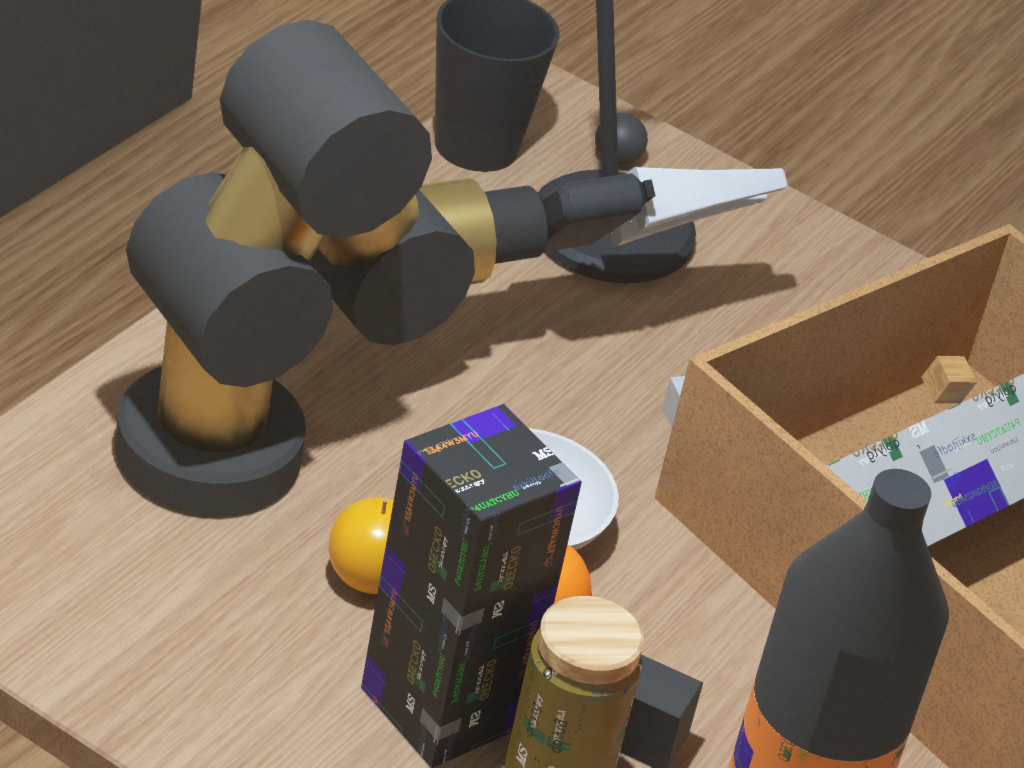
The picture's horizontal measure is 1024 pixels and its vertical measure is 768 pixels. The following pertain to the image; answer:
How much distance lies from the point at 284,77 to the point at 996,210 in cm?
209.3

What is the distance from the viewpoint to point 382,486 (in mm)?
1892

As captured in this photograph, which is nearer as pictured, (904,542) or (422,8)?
(904,542)

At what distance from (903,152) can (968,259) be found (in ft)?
5.85

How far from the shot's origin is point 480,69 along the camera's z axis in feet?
6.89

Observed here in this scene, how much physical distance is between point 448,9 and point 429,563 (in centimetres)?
62.4

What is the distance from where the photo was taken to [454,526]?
1.61 m

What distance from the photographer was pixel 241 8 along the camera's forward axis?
376.8 cm

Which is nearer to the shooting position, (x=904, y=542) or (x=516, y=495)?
(x=904, y=542)

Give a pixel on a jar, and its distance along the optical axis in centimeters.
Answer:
[577,687], 163.2 centimeters

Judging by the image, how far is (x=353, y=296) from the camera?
186.4 cm

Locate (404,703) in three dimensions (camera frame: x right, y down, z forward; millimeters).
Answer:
(-63, 187, 1714)

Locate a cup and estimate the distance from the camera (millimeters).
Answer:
(489, 78), 2106 millimeters

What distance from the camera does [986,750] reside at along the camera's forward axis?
5.726ft

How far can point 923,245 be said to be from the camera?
11.818 ft

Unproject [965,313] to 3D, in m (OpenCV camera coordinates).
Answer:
(0.315, -0.049, 2.036)

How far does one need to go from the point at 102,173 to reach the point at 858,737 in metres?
2.07

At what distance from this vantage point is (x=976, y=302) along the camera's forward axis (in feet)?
6.68

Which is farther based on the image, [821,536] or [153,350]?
[153,350]
